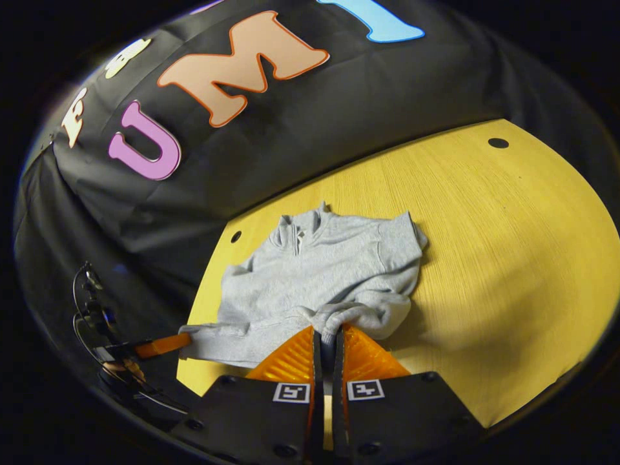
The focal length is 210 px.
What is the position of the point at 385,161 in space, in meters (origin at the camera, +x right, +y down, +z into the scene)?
(0.198, -0.217, 0.496)

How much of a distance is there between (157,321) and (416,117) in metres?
1.447

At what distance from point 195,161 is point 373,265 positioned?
52.4 cm

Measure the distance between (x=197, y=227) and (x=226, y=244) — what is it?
0.455ft

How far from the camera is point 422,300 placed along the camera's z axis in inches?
9.60

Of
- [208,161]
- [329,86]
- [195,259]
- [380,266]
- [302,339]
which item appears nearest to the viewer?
[302,339]

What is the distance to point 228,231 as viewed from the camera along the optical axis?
750mm

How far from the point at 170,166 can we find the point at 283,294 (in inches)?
19.99

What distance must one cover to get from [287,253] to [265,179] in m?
0.260

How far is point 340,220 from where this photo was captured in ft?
1.343

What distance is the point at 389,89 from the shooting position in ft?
1.005

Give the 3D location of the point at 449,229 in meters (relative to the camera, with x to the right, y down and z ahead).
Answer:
(0.227, -0.007, 0.286)

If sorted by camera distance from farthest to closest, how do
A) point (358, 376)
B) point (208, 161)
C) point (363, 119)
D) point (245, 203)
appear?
point (245, 203) > point (208, 161) > point (363, 119) > point (358, 376)

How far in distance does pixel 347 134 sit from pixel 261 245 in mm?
375

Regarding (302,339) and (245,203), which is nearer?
(302,339)

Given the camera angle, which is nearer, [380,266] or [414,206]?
[380,266]

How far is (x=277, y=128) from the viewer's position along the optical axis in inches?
16.33

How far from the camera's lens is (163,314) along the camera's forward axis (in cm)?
82.1

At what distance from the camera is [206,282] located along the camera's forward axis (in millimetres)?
610

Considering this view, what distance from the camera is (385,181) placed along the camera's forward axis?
17.69 inches

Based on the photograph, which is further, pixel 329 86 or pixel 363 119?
pixel 363 119

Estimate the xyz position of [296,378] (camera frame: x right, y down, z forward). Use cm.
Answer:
(-0.8, 7.8, 7.5)

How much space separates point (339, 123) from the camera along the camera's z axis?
40.5 centimetres
